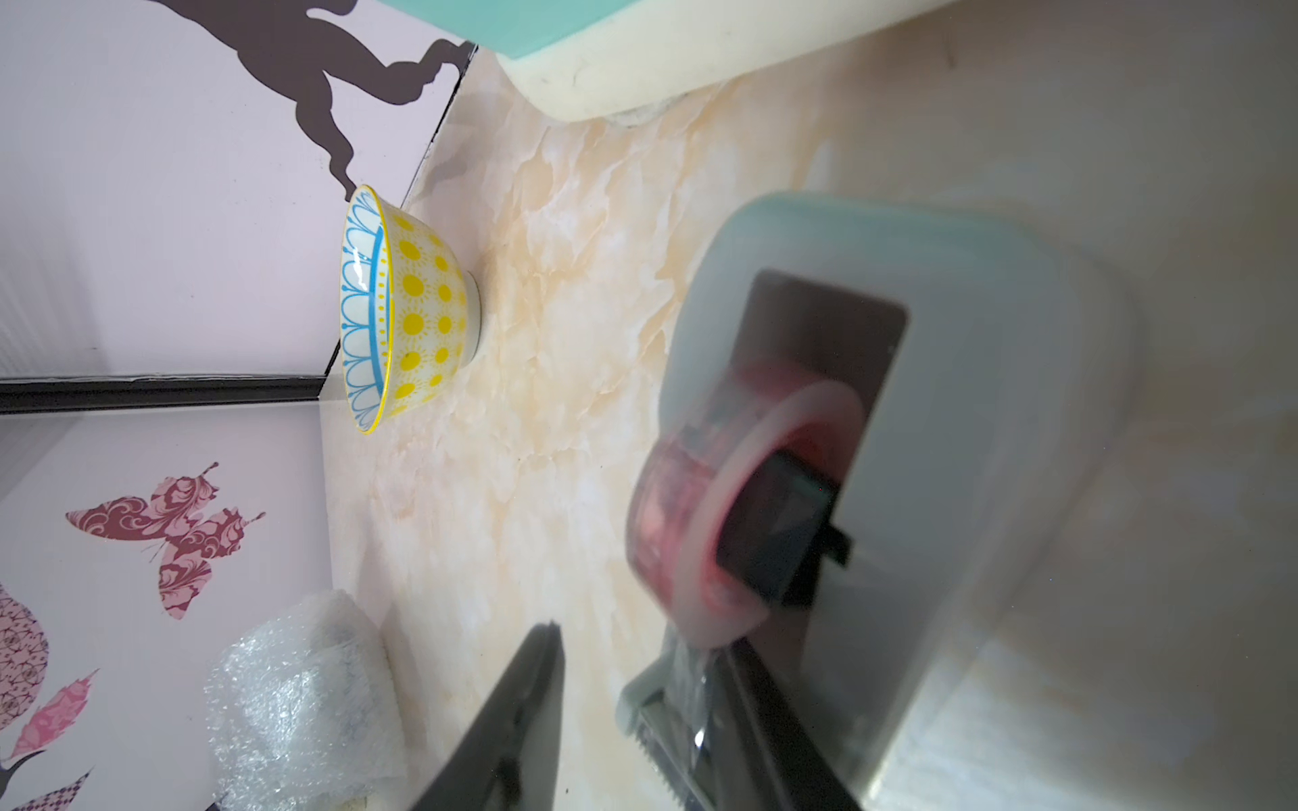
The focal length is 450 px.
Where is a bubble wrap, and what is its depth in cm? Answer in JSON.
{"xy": [304, 722], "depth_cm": 36.0}
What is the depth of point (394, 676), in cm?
41.3
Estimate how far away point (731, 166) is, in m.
0.13
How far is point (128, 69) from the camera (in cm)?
28.2
